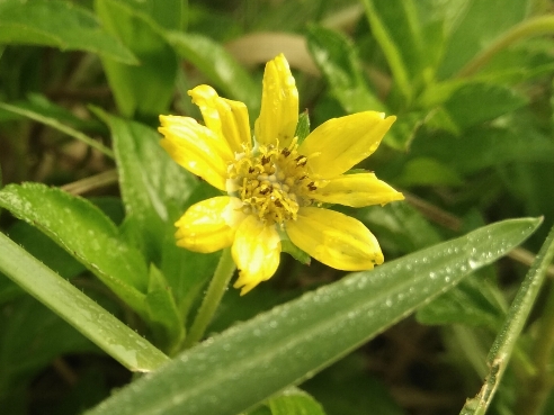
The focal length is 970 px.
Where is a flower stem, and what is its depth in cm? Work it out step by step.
Location: (211, 299)
Edge pixels: (188, 348), (231, 252)
Size in pixels = sqrt((231 - 188)^2 + (348 - 252)^2) = 105 px
True size ≈ 1.2 cm
Depth = focal length * true size / size in pixels = 970 * 1.2 / 105 = 11.1 cm
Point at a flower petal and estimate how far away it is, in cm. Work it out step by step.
Location: (334, 240)
Edge pixels: (288, 222), (383, 260)
Size in pixels = sqrt((383 - 288)^2 + (260 - 222)^2) = 102 px
True size ≈ 1.1 cm
Depth = focal length * true size / size in pixels = 970 * 1.1 / 102 = 10.5 cm
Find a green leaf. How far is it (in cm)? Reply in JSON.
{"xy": [12, 25], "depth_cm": 11.4}
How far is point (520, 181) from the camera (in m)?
0.15
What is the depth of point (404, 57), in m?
0.13
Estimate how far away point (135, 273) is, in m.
0.11
